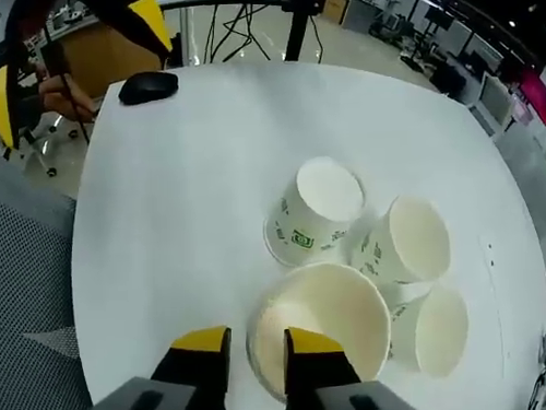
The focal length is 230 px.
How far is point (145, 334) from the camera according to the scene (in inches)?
6.04

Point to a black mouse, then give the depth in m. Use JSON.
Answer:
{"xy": [149, 88], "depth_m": 0.280}

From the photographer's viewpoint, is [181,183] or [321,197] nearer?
[321,197]

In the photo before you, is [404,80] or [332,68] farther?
[404,80]

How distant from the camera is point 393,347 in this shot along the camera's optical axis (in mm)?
134

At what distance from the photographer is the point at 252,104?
31.7 cm

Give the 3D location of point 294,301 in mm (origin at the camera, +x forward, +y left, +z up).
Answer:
(102, -11, -45)

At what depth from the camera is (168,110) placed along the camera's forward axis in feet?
0.939

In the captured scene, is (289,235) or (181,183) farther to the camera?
(181,183)

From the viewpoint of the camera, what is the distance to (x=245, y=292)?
0.625 ft

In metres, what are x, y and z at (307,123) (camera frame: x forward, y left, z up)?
(0.316, -0.051, 0.119)

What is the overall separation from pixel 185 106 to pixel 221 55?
1.961 metres

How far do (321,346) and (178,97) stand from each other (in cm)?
35.5

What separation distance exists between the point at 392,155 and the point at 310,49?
2498mm

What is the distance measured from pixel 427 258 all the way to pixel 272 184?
6.78 inches

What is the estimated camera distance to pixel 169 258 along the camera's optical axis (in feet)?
0.628

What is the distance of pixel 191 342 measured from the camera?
0.276ft

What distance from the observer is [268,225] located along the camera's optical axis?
218 mm

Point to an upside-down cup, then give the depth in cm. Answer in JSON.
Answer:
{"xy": [310, 211], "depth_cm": 14.6}
